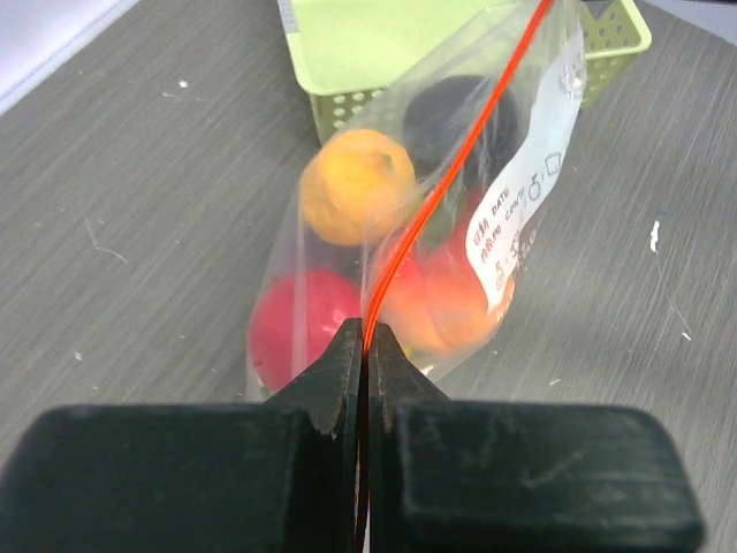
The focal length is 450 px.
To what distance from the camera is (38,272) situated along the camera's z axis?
353 millimetres

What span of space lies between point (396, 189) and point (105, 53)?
384mm

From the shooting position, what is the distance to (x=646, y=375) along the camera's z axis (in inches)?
14.11

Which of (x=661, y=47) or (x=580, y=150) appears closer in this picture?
(x=580, y=150)

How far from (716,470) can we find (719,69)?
1.350ft

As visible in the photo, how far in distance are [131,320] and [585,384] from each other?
35.6cm

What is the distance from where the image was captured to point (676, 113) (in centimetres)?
45.4

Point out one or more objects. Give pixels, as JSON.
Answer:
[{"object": "zipper", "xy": [456, 171]}]

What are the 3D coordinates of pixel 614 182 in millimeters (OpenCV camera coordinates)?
(230, -90, 420)

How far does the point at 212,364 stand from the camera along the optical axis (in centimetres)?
33.8

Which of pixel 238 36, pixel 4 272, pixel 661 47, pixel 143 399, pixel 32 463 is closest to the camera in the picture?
pixel 32 463

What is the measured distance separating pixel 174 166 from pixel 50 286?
13.8cm

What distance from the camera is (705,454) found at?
1.116 ft

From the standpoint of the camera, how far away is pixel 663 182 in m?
0.423

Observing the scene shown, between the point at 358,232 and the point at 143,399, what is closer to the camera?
the point at 358,232

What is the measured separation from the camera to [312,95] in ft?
1.089

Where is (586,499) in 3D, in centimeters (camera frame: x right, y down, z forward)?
(1.5, 1.5, 3.0)

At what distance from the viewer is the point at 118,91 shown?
16.40 inches
